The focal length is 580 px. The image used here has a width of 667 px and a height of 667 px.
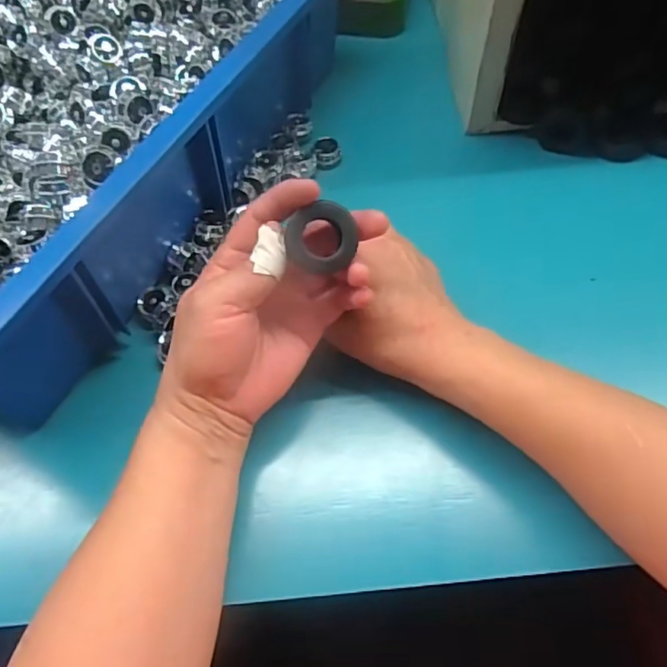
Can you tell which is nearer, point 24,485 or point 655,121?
point 24,485

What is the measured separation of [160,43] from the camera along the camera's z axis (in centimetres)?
46.2

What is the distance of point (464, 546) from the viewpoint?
322mm

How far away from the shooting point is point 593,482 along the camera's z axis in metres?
0.29

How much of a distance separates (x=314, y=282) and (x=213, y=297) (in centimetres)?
6.2

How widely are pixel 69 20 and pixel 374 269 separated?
0.33 meters

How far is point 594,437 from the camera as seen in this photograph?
0.28 metres

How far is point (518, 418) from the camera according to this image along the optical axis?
30.7 centimetres

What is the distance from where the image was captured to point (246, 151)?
1.492 feet

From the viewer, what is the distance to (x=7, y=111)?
0.43 m

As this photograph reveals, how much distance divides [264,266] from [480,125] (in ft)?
0.92

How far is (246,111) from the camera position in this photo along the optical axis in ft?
1.34

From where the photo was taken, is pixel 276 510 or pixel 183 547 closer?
pixel 183 547

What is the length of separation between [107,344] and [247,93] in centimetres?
19.3

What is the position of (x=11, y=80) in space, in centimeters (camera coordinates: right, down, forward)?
(-25.6, -20.1, 44.6)

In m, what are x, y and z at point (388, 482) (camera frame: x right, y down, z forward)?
(0.032, 0.086, 0.340)

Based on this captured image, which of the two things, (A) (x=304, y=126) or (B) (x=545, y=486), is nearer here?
(B) (x=545, y=486)

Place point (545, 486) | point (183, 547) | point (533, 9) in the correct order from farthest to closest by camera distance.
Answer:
point (533, 9), point (545, 486), point (183, 547)

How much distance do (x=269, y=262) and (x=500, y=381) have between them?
0.447 feet

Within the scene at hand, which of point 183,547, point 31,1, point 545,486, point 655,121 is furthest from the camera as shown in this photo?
point 655,121

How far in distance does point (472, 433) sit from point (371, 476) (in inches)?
2.50

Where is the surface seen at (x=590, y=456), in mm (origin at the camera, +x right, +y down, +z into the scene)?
(125, 60, 288)

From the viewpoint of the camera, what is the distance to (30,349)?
334 millimetres
